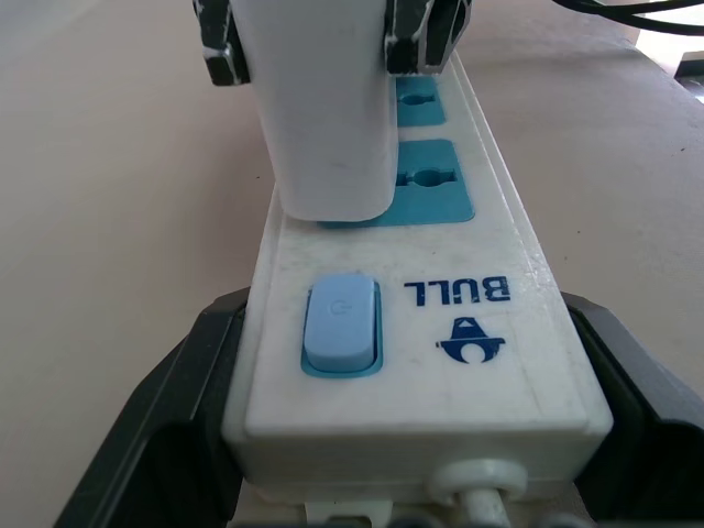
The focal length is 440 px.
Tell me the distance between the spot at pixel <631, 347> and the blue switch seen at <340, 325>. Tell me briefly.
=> My estimate is 0.05 meters.
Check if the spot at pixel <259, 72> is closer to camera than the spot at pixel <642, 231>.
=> yes
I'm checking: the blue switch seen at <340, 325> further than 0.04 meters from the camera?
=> yes
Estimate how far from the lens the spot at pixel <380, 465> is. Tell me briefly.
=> The depth is 0.07 meters.
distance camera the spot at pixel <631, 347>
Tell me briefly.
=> It's 0.07 meters away.
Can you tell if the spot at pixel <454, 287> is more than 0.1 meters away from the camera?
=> no
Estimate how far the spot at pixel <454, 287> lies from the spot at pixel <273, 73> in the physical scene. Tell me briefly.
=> It's about 0.05 meters.
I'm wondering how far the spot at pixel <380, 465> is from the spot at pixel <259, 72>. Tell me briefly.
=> About 0.06 meters apart.
